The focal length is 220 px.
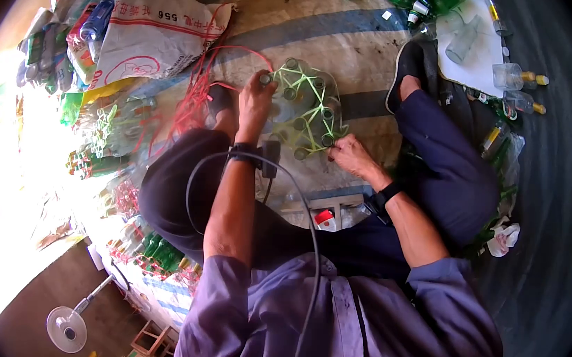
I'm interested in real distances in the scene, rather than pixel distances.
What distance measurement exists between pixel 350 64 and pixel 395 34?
0.689 feet

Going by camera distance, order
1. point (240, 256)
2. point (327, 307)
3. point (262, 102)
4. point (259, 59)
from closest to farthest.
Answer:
1. point (327, 307)
2. point (240, 256)
3. point (262, 102)
4. point (259, 59)

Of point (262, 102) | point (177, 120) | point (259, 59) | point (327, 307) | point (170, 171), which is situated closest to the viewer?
point (327, 307)

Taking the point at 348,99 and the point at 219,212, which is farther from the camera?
the point at 348,99

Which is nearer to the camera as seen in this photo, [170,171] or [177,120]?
[170,171]

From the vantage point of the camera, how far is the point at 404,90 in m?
0.52

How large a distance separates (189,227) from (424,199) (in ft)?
1.42

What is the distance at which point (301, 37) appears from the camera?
0.59 metres

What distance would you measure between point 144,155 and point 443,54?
4.186 feet

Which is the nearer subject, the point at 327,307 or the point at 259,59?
the point at 327,307

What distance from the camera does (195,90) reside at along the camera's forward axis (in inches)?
27.61

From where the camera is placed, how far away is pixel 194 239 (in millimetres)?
340

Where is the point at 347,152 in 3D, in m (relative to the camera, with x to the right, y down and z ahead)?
(0.117, -0.050, 0.398)

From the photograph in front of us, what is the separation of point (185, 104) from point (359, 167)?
2.179 feet

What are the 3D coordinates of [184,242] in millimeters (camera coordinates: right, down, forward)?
(-181, 113, 342)

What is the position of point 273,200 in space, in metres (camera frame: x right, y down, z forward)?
(-0.047, 0.083, 0.795)

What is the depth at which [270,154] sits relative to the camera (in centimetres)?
39.2

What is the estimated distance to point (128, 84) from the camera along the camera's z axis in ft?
2.46

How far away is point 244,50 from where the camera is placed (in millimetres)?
646

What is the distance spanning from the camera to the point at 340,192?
2.457ft

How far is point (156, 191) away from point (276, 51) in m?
0.57

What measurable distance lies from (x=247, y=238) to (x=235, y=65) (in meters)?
0.61

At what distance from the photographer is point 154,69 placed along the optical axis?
53.9 cm
